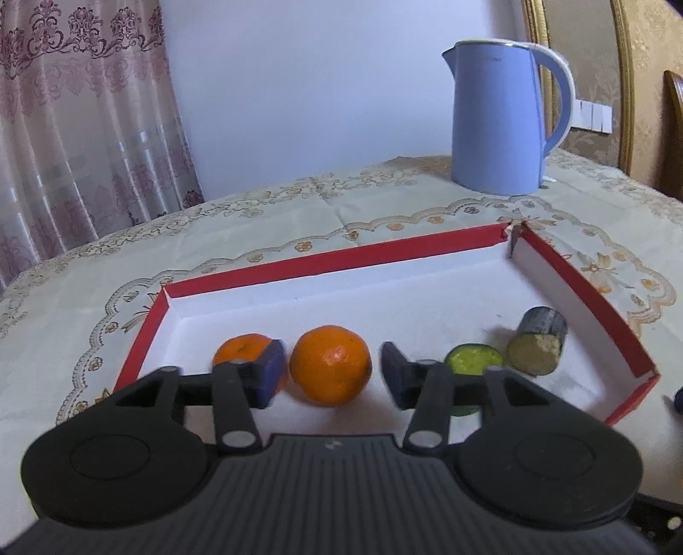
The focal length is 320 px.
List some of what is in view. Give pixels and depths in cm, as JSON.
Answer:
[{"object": "white floor", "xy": [416, 313], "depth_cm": 22.2}, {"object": "dark-skinned cut stub", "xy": [539, 346], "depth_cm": 14.6}, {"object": "smaller orange", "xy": [241, 349], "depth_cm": 16.8}, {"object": "green cucumber chunk", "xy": [473, 359], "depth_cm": 14.3}]

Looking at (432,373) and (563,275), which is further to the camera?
(563,275)

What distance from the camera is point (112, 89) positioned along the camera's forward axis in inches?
28.99

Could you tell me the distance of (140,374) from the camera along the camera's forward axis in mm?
176

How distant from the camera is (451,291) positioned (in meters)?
0.236

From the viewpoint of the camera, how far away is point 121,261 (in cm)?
37.3

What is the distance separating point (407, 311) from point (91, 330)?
0.994 ft

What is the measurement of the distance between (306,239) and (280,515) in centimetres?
31.7

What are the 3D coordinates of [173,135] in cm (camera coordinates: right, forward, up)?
(-61.5, 103.6, 52.0)

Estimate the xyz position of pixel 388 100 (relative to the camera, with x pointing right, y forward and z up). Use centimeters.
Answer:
(18.0, 91.6, 55.2)

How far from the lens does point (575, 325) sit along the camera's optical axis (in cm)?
17.6

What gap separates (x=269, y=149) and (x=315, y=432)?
3.470 feet

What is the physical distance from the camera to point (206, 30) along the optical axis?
0.816 meters

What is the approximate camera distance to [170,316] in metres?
0.237

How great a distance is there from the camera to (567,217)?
0.320 metres

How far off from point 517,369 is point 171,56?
4.344 ft

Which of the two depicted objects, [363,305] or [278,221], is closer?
[363,305]

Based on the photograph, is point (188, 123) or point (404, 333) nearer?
point (404, 333)
